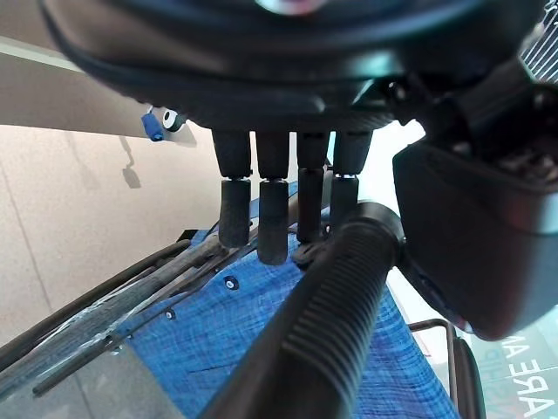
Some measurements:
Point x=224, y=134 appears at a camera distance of 4.3 inches.
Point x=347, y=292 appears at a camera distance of 2.4 inches.
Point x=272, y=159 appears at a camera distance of 4.8 inches.
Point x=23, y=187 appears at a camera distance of 20.6 inches.
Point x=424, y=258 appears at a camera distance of 3.1 inches.
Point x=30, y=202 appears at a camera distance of 20.6 inches.
